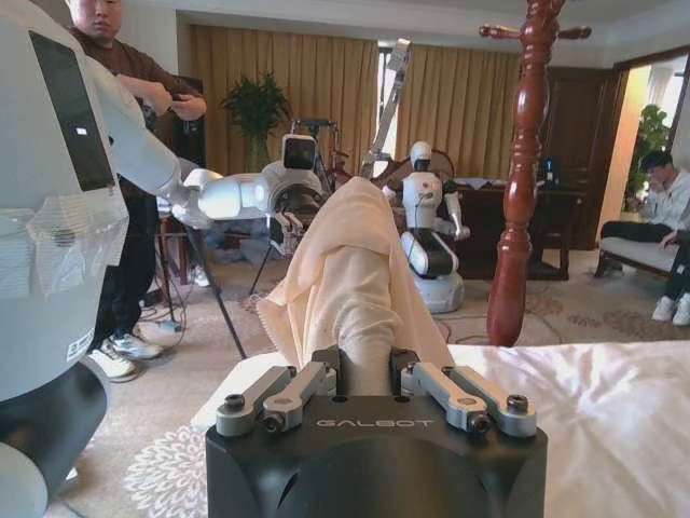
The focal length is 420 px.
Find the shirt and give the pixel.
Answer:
(349, 270)

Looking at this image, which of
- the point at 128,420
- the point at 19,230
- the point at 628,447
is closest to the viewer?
the point at 19,230

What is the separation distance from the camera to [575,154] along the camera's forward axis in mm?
4813

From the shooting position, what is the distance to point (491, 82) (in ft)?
17.31

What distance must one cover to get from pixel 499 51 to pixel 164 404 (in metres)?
5.44

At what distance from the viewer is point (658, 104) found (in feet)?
13.68

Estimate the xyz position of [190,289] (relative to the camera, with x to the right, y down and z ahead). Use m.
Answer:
(-1.074, 0.196, 3.008)

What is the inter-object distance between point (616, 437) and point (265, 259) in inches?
122.94

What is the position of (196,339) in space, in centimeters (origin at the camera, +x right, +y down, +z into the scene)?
(-77.1, 41.4, 225.6)

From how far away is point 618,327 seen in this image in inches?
109.61

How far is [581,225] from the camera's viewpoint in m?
5.01

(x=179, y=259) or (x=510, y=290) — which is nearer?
(x=510, y=290)

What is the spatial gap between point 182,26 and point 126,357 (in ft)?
11.60

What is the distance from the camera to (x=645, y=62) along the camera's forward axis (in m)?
4.25

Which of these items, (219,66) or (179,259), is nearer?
(179,259)

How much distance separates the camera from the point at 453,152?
543.8cm

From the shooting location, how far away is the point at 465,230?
9.873 ft

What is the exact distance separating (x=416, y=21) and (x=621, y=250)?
9.847 feet
